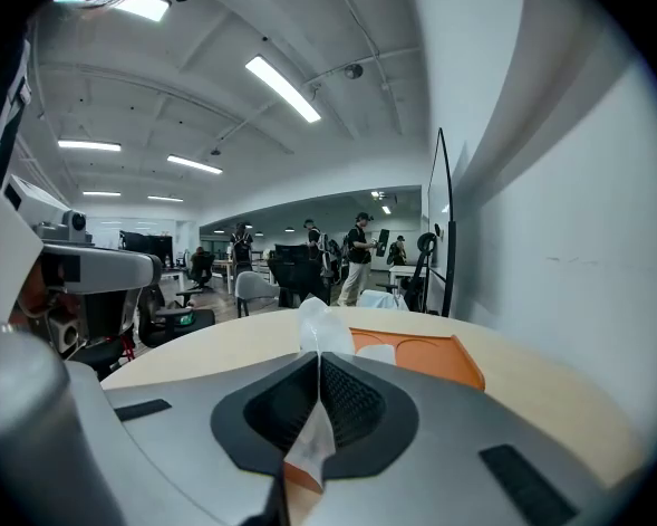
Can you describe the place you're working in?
I'm in a bright, office-like room with white walls, exposed ceiling pipes and long strip lights. There's a pale, round-edged table in front of me, with office chairs, desks and several people further back.
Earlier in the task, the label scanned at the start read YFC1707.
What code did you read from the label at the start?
It was YFC1707.
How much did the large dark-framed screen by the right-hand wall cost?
I can't tell from the photo.
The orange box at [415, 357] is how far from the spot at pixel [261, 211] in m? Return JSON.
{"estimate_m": 4.74}
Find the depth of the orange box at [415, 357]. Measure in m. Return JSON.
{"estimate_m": 0.23}
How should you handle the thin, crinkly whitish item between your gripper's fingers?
Hold it with a light, steady grip so it doesn't tear or slip out.
